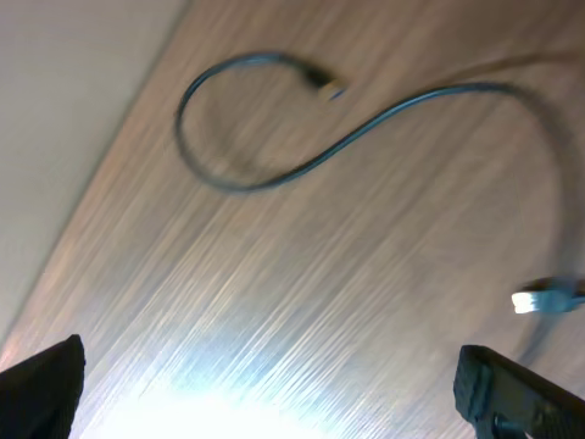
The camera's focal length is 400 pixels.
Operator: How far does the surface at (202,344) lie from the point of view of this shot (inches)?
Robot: 12.9 in
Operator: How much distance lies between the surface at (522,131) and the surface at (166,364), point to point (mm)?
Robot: 323 mm
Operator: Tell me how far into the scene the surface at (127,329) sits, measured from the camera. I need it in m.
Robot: 0.356 m
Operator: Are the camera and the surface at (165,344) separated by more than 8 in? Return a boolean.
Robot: true
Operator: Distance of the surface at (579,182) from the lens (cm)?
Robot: 23.9 cm
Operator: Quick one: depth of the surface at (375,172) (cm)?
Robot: 28.1 cm
